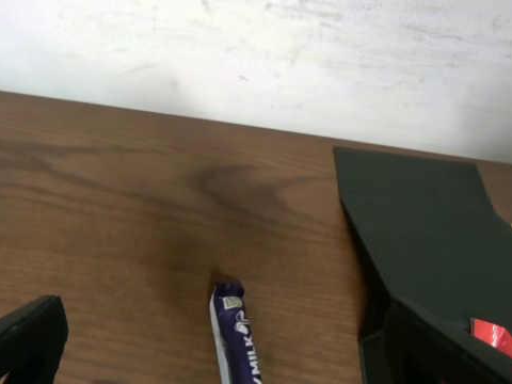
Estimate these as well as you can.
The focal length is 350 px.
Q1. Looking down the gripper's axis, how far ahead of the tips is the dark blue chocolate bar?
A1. Around 138 mm

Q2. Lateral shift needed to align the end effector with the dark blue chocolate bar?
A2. Right by 11 mm

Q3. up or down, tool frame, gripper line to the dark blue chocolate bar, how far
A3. Down by 173 mm

